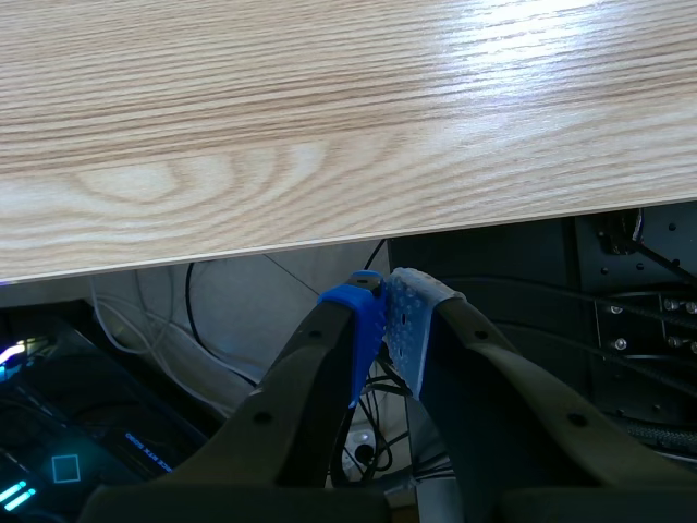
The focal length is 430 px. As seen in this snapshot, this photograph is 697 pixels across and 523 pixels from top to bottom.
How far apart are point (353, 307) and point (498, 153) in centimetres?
8.0

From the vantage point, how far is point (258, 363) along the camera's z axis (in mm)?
890

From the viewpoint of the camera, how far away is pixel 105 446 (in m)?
0.668

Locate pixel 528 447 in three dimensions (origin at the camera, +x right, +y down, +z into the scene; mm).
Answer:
(28, 28, 68)

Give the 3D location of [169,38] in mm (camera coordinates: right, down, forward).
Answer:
(-63, -80, 147)

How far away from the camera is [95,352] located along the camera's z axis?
78.2 centimetres

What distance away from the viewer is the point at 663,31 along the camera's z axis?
0.463 ft

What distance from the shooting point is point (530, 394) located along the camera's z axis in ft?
0.228

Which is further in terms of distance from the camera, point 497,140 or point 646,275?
point 646,275

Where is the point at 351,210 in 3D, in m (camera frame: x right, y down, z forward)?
(0.000, -0.020, 0.145)

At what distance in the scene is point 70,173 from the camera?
0.487 ft

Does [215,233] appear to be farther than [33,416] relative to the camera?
No

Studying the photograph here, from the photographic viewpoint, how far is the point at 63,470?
0.659 meters

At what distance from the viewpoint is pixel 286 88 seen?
0.478 feet

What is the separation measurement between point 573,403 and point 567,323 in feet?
1.116

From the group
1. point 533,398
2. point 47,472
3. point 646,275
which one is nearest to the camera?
point 533,398

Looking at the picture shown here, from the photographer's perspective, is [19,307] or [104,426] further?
[19,307]

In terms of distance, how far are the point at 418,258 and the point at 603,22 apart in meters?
0.247

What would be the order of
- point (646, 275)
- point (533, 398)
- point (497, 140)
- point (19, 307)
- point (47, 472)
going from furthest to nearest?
1. point (19, 307)
2. point (47, 472)
3. point (646, 275)
4. point (497, 140)
5. point (533, 398)

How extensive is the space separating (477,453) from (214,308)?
2.844 ft

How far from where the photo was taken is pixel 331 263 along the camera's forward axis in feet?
2.888

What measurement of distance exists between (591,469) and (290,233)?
11.1 cm

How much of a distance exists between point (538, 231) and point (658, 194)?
238 millimetres
